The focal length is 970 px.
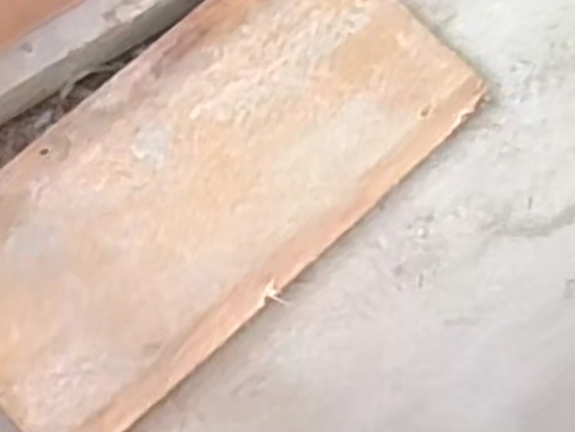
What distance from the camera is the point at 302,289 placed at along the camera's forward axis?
0.632 m

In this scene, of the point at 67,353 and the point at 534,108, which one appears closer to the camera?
the point at 67,353

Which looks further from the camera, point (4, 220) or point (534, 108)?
point (534, 108)

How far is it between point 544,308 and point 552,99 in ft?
0.454

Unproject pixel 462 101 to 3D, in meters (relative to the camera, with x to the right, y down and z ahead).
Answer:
(0.111, -0.075, 0.651)

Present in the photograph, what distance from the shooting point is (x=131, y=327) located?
23.84 inches

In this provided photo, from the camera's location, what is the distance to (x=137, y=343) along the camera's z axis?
605mm

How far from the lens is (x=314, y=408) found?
62.7 centimetres

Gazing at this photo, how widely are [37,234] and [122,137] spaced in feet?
0.278

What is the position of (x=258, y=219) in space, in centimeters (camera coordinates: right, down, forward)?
(-1.9, 0.2, 62.5)

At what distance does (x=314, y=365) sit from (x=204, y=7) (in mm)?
249

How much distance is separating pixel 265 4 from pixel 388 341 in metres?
0.236

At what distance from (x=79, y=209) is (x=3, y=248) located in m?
0.055

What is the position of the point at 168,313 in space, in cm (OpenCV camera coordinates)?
(-7.6, 6.2, 61.0)

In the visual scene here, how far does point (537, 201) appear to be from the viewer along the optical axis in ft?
2.191

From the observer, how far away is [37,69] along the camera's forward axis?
633 millimetres

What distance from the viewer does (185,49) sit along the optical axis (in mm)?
645

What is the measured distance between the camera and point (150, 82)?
63.8 cm

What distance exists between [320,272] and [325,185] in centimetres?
5.6

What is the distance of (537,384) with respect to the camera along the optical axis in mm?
656
